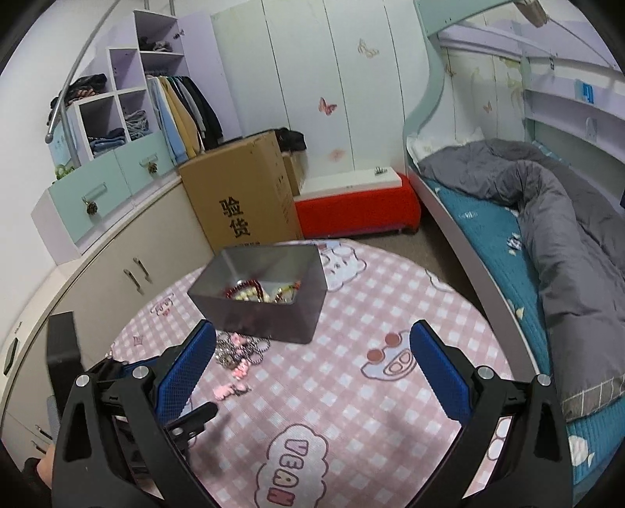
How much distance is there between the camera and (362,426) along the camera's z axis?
166 mm

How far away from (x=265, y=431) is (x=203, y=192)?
1.113 m

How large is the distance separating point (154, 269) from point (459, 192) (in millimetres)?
1446

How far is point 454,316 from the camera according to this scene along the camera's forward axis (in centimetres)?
23.1

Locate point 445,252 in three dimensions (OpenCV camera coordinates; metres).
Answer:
(0.826, -0.013, 1.332)

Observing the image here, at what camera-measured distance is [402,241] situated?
4.969ft

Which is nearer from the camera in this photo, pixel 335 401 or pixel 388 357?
pixel 335 401

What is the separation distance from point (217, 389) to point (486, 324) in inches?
12.00

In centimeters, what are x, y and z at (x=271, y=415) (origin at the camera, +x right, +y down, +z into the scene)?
(-3.8, 15.3, 19.1)

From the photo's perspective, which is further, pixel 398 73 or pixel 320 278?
pixel 398 73

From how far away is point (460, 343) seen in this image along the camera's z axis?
204mm

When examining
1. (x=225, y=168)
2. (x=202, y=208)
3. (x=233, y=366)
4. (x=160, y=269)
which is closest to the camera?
(x=233, y=366)

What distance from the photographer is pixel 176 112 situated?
3.295 feet

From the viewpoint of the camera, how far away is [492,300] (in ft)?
2.004

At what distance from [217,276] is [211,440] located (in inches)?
8.36

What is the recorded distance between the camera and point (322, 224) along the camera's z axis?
1.531 meters

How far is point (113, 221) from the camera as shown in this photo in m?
0.743
